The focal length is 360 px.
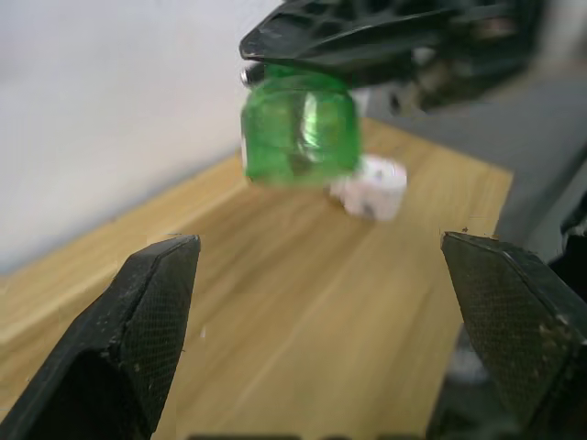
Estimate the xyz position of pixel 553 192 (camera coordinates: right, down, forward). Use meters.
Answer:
(0.660, -0.066, 0.899)

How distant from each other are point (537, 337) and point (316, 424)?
0.173m

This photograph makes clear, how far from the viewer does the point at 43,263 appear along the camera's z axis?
27.3 centimetres

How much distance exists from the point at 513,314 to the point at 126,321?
2.90 inches

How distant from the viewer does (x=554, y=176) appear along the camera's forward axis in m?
0.867

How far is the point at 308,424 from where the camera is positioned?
8.06 inches

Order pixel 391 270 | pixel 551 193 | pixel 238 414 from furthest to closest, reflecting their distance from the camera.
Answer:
1. pixel 551 193
2. pixel 391 270
3. pixel 238 414

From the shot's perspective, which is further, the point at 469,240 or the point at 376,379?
the point at 376,379

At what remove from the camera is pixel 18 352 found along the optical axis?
0.220 metres

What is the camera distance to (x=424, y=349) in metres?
0.254

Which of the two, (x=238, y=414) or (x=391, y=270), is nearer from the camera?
(x=238, y=414)

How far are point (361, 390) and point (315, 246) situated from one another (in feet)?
0.423

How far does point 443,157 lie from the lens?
1.613 feet

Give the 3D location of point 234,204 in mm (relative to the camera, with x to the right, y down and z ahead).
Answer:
(-56, -13, 352)

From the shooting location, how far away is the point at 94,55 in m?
0.304

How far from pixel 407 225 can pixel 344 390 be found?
18.9 cm

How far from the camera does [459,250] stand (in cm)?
9.6

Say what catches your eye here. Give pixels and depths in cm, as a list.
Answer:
- small white heater (369, 186): 35.4 cm
